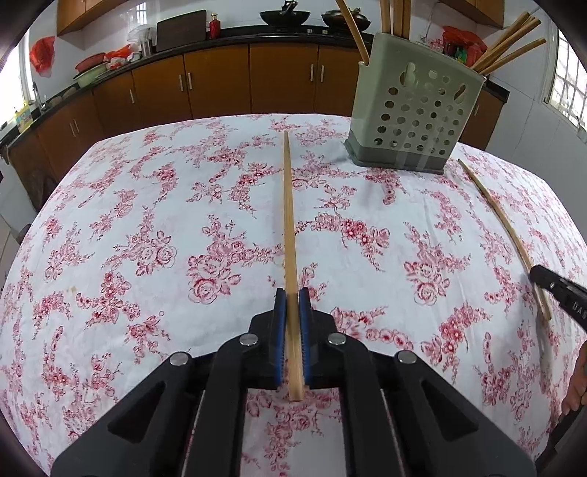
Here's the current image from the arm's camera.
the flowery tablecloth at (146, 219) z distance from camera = 164 millimetres.
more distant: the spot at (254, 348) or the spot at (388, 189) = The spot at (388, 189).
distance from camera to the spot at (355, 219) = 173 millimetres.
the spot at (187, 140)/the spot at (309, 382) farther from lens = The spot at (187, 140).
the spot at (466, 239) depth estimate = 165 millimetres.
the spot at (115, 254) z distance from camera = 140 millimetres.
